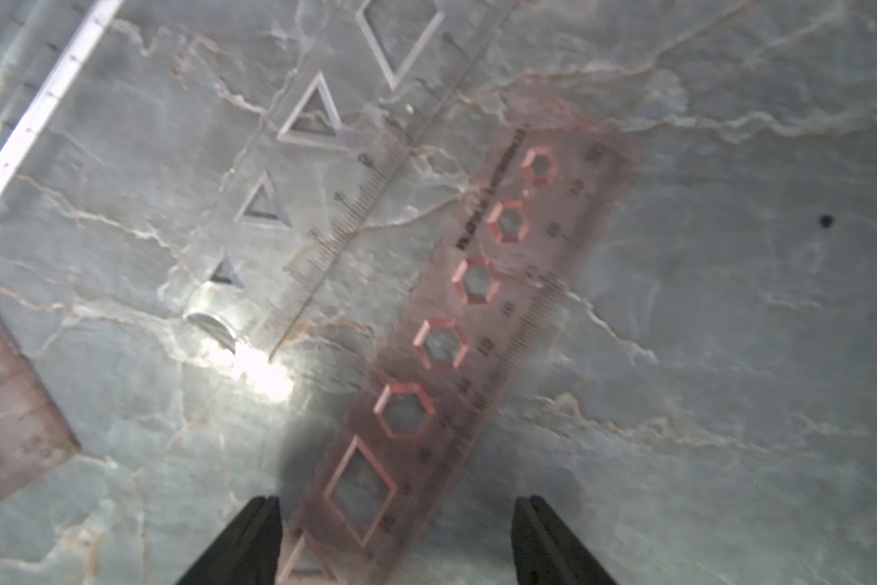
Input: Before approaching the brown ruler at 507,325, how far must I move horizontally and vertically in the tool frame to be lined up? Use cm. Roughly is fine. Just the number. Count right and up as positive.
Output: [+3, +4]
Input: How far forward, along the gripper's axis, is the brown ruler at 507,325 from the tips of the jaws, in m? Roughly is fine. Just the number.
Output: 0.02
